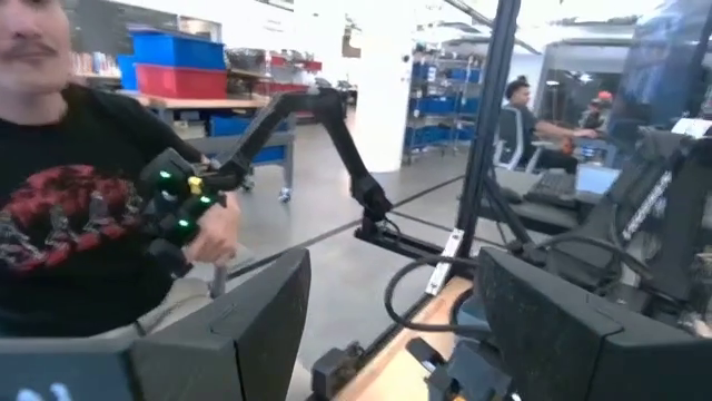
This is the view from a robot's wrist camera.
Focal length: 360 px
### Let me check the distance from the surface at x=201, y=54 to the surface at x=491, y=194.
2.423 m

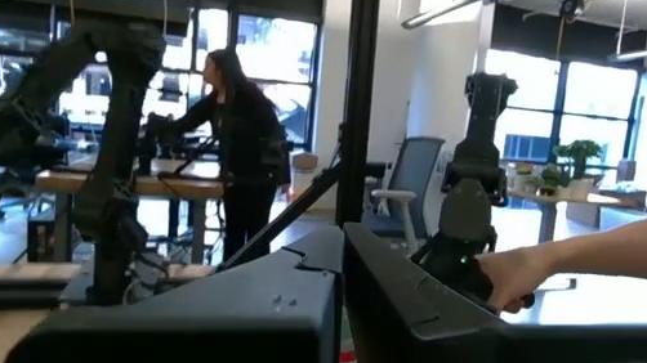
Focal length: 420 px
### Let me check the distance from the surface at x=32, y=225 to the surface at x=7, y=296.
2.042 m

